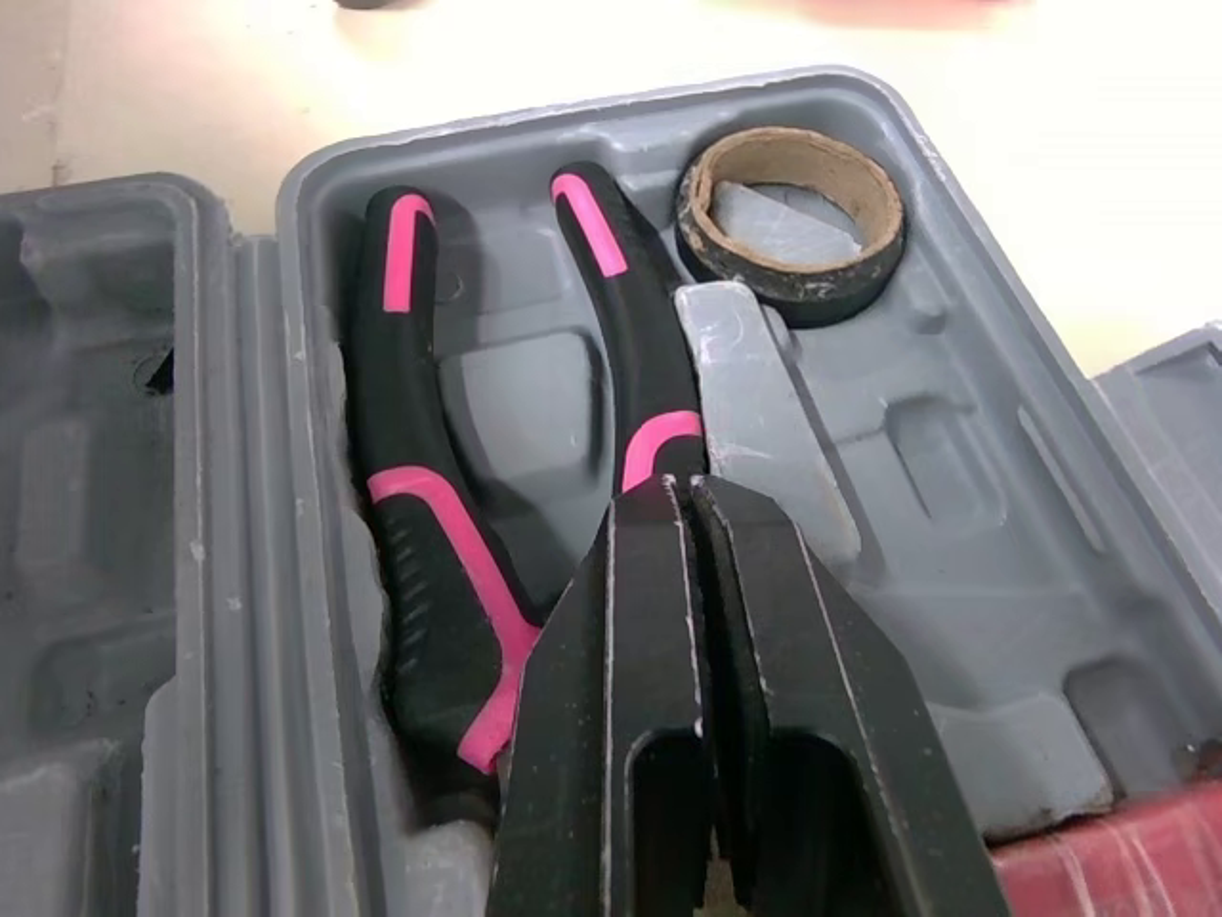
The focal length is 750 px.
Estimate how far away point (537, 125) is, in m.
0.140
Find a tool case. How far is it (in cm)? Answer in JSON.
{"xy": [201, 763], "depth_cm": 9.1}
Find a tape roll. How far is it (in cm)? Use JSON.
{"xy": [812, 295], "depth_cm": 12.6}
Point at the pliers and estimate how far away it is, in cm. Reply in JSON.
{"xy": [464, 621], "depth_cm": 10.1}
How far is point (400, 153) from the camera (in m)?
0.137
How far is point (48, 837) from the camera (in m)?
0.087
